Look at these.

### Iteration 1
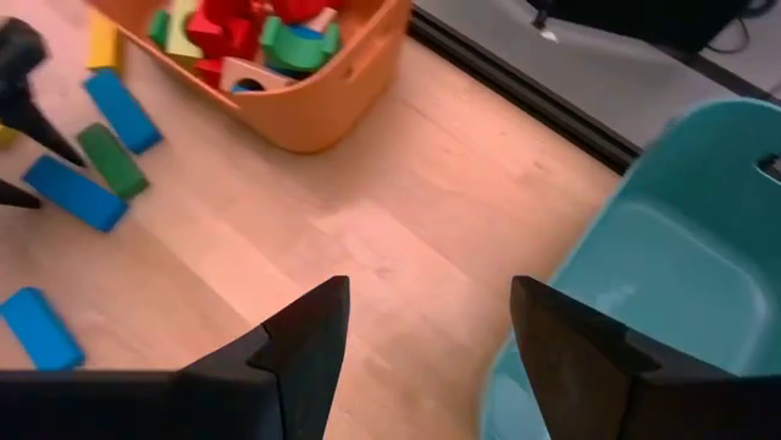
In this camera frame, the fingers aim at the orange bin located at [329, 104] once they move up.
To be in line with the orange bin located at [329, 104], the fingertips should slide 5.6cm left.

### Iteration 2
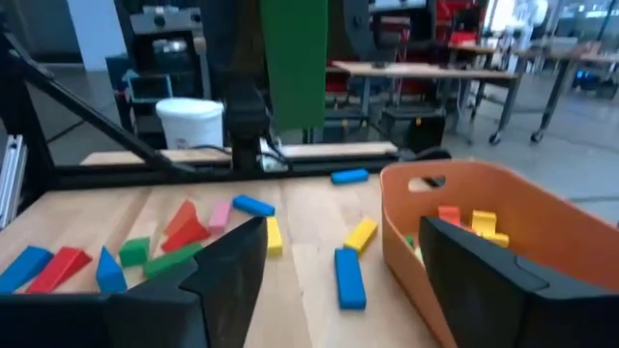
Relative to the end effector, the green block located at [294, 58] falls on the left.

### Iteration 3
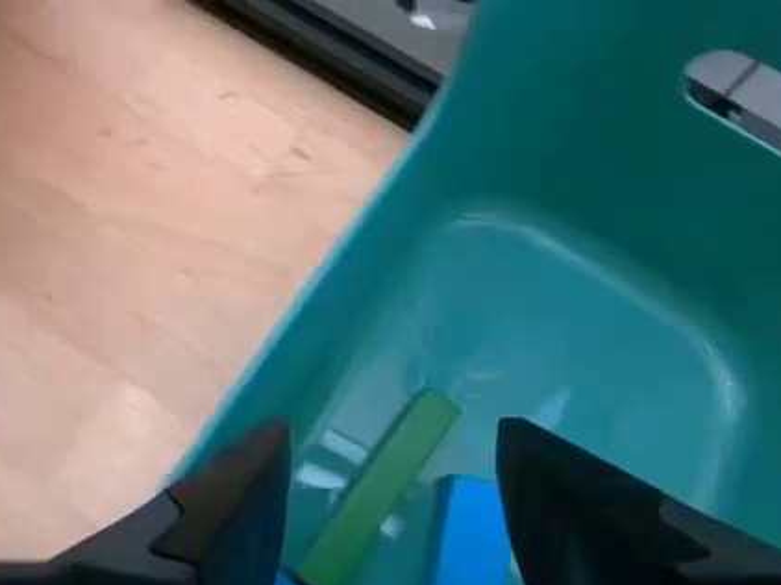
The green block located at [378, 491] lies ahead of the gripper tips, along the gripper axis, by 7.9cm.

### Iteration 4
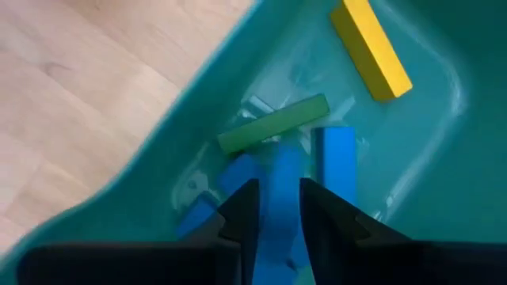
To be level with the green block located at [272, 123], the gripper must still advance 6.6cm.
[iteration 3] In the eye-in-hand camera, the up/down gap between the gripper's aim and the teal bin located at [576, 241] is 0.4cm up.
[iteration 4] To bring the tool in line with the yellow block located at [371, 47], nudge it right.
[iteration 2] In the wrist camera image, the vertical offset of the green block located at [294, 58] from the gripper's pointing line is 5.5cm up.
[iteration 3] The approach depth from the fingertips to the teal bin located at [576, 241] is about 15.5cm.
